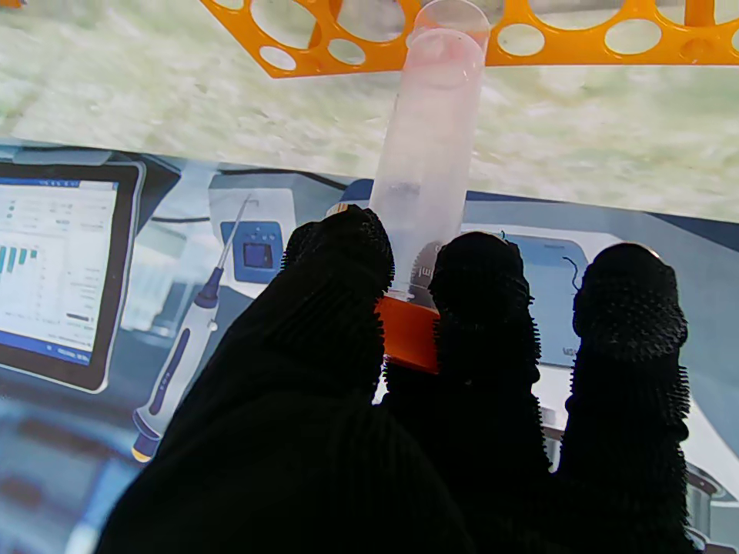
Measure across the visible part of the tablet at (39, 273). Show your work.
Actual size ~ 37.8 cm
Edges: (19, 370), (62, 165)
Size in the image = sqrt((62 - 19)**2 + (370 - 165)**2) = 209 px
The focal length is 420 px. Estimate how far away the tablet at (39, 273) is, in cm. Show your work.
Distance from the camera = focal length * actual size / size in the image = 420 * 37.8 / 209 = 76.0 cm
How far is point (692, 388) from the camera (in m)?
0.500
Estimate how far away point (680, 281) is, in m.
0.545
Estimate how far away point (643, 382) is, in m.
0.092
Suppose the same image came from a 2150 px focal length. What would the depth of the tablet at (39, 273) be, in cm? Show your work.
Distance from the camera = focal length * actual size / size in the image = 2150 * 37.8 / 209 = 388.9 cm
